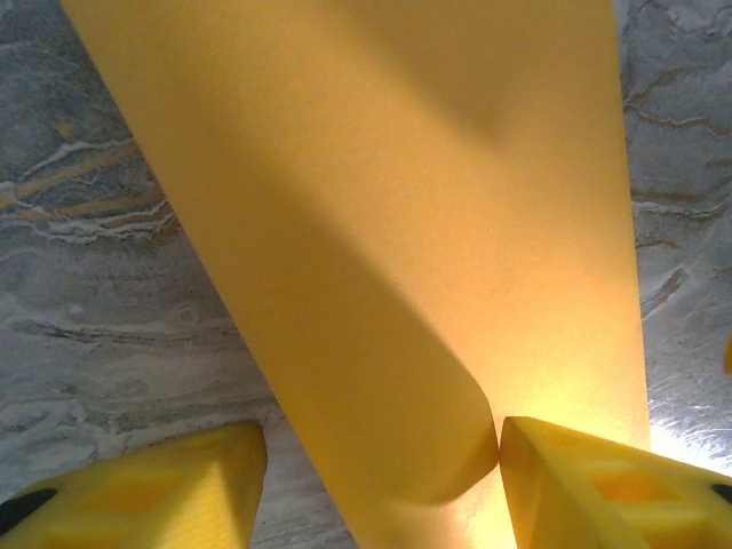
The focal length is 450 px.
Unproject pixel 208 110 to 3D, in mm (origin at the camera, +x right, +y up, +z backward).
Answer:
(-25, 25, -68)

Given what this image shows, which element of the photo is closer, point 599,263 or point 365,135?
point 365,135

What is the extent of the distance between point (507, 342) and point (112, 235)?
3.20 inches

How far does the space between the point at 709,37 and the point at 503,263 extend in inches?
2.68

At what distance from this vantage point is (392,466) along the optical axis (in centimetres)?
9.5

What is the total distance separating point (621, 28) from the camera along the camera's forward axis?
0.296 ft

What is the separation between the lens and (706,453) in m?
0.15

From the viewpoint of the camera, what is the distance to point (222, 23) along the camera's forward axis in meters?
0.07

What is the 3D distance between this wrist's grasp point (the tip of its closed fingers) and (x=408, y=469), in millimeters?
10

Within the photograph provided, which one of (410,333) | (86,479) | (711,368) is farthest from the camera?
(711,368)

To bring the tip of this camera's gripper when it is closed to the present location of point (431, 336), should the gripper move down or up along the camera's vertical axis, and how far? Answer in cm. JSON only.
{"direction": "up", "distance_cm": 2.2}

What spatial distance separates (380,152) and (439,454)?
0.211 ft

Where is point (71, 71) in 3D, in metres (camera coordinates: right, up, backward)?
(-0.043, 0.029, -0.063)

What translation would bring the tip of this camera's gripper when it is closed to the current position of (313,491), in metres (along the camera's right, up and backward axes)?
(-0.014, -0.014, -0.008)

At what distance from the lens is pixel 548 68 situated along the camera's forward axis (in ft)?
0.28

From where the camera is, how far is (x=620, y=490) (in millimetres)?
71

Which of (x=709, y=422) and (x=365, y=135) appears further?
(x=709, y=422)

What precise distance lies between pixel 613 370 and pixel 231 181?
0.354 ft

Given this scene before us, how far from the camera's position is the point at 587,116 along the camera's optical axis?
93 millimetres

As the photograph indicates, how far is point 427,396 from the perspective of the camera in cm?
9.4

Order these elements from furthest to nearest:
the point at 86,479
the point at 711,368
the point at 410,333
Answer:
the point at 711,368 → the point at 410,333 → the point at 86,479

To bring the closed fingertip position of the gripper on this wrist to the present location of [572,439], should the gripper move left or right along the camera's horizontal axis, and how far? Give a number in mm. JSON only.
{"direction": "right", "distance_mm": 34}

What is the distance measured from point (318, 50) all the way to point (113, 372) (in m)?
0.07

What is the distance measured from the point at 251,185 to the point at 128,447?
2.16 inches

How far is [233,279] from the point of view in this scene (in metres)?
0.08

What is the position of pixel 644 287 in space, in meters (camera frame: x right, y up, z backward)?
(0.071, -0.003, -0.116)
